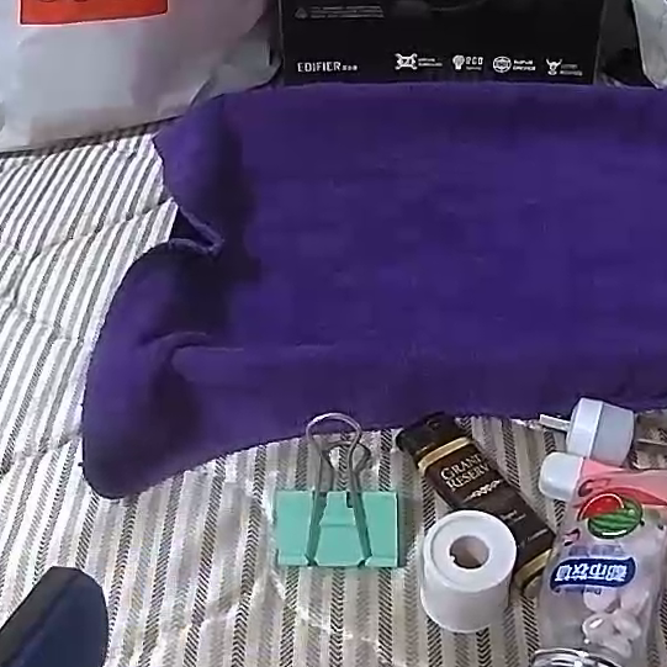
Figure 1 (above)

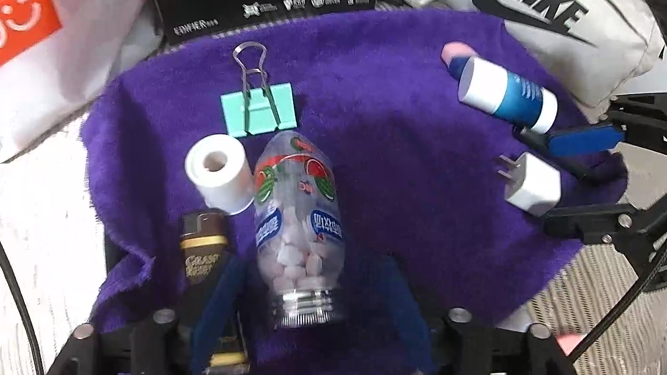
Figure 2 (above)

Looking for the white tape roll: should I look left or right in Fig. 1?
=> right
